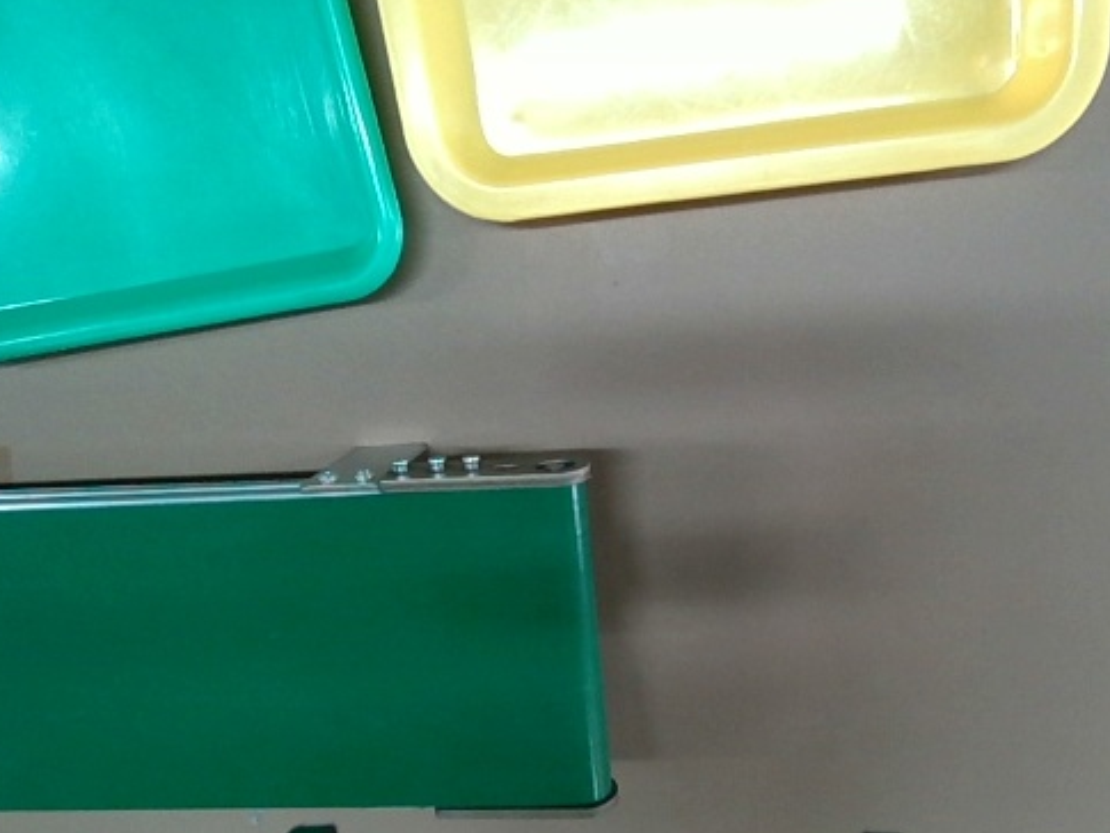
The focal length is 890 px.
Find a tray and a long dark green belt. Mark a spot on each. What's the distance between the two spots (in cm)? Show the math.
Tray: pixel (566, 94), depth ≈ 35.9 cm
Long dark green belt: pixel (365, 632), depth ≈ 37.3 cm
Offset across the image ≈ 23.7 cm
Depth offset = 37.3 − 35.9 = 1.4 cm
Distance = √(offset across the image² + depth offset²) = √(23.7² + 1.4²) = 23.7 cm
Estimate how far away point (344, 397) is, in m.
0.410
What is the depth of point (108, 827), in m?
0.507
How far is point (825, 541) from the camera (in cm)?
42.2
